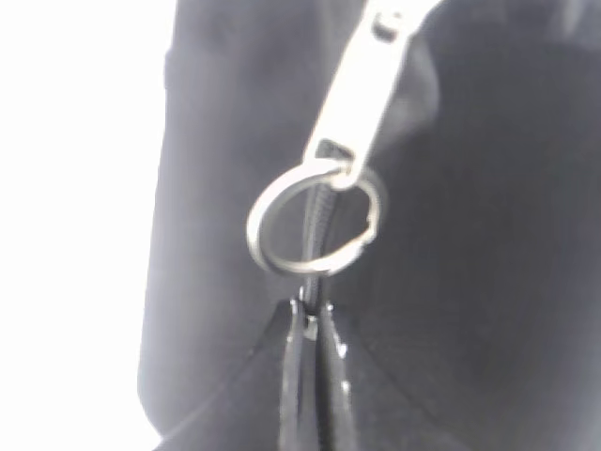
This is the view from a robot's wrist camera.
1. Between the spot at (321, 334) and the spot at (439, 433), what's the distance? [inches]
About 1.4 in.
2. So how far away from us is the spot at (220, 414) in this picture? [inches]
About 2.8 in.
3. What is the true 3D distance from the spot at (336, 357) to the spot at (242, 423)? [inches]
About 1.0 in.
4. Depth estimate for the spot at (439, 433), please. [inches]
About 2.6 in.
